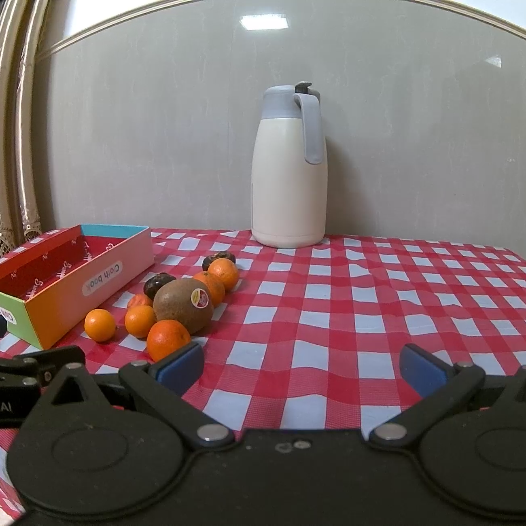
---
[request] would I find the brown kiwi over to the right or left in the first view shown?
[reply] Left.
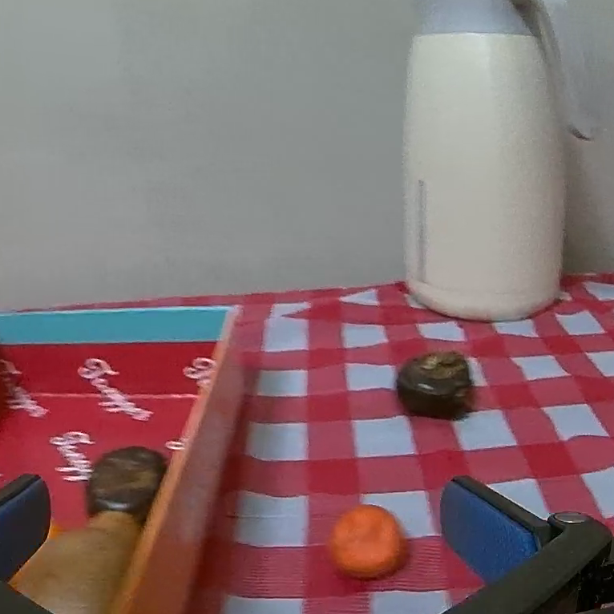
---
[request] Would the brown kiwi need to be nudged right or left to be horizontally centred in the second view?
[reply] Right.
